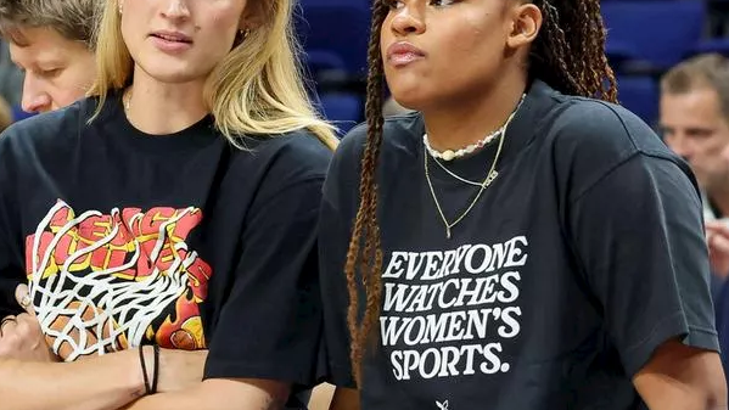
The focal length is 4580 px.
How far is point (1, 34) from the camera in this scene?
6.59 meters

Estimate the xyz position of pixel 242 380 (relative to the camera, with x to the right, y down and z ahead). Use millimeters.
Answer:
(-142, 204, 5332)

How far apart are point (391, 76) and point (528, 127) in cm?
17

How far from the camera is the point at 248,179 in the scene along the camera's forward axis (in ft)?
18.2

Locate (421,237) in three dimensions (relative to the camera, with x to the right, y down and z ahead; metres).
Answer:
(0.07, 0.04, 5.31)

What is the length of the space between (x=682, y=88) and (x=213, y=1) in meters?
6.33

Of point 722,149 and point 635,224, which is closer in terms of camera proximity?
point 635,224

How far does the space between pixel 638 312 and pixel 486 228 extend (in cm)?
29

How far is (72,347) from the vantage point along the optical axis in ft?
18.2

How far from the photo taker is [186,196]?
18.1ft

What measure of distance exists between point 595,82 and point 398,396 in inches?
21.8

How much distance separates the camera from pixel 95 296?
549 centimetres

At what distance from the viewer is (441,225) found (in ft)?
17.4

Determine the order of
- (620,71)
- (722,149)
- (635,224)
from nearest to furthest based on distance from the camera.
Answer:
(635,224)
(722,149)
(620,71)

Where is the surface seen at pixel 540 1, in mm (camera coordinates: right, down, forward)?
(207, -238, 5362)

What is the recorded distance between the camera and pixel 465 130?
5.35 meters

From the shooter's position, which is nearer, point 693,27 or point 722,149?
point 722,149

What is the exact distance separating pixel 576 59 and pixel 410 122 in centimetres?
22

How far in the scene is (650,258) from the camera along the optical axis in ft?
16.3

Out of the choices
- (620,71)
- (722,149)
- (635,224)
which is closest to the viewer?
(635,224)

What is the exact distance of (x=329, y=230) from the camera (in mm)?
5457

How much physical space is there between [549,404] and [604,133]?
0.32 meters

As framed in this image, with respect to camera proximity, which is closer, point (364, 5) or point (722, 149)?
point (722, 149)
